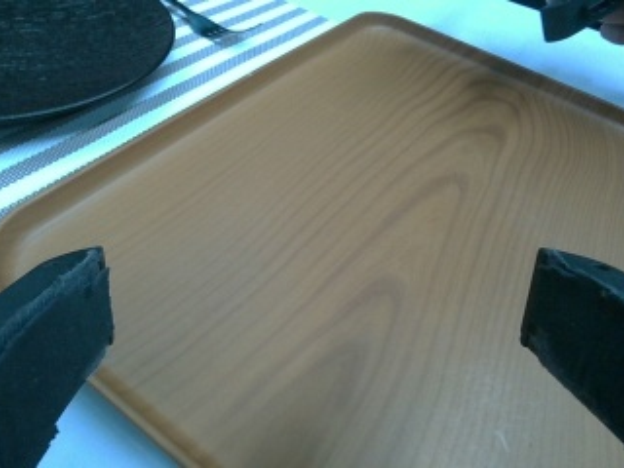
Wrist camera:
Looking through the camera, the spot at pixel (258, 151) is about 9.2 in away.
Looking through the camera, the spot at pixel (550, 322) is about 3.3 in away.
Looking through the camera, the spot at pixel (375, 404) is about 6.1 in away.
